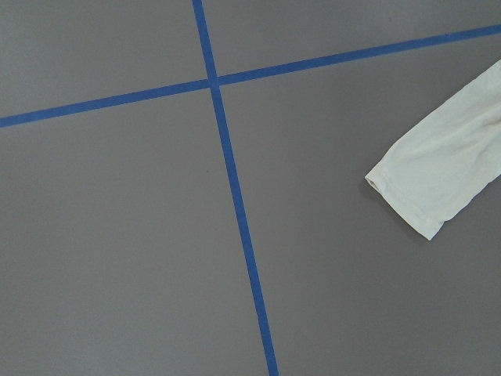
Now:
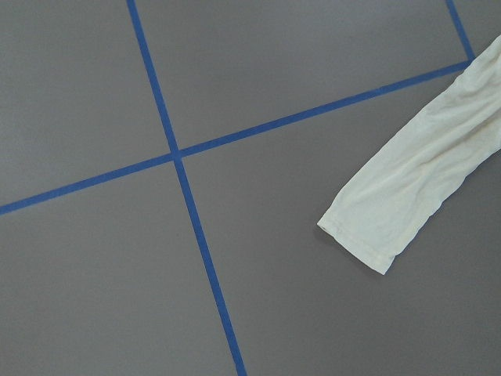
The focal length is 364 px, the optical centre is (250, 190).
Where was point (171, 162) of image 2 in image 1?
[208, 89]
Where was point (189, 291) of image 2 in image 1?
[215, 236]
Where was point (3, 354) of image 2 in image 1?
out of view
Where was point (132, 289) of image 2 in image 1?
[152, 226]
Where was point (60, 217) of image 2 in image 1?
[76, 137]
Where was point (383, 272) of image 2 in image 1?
[429, 238]
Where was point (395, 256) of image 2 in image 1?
[445, 222]
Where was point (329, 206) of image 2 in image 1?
[380, 159]
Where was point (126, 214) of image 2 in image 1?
[151, 142]
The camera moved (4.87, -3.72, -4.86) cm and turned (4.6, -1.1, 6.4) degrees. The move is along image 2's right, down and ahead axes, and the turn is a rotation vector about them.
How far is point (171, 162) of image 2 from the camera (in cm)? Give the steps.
Match in image 1: (208, 89)
Lens distortion: small
Without the rotation = (208, 89) rotated by (-4.6, 1.1, -6.4) degrees = (207, 125)
Parallax in y = 125 − 162 = -37 px
Pixels from centre = 125 − 190 = -65 px
Depth = (focal length × move down − pixels from centre × move ahead) ÷ parallax = (364 × (-3.72) − (-65) × (-4.86)) ÷ (-37) = (-1354.08 − 315.9) ÷ (-37) = -1669.98 ÷ (-37) = 45.1 cm
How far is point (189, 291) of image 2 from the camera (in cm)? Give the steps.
Match in image 1: (215, 236)
Lens distortion: small
Without the rotation = (215, 236) rotated by (-4.6, 1.1, -6.4) degrees = (229, 269)
Parallax in x = 229 − 189 = 40 px
Pixels from centre = 229 − 250 = -21 px
Depth = (focal length × move right − pixels from centre × move ahead) ÷ parallax = (364 × 4.87 − (-21) × (-4.86)) ÷ 40 = (1772.68 − 102.06) ÷ 40 = 1670.62 ÷ 40 = 41.8 cm
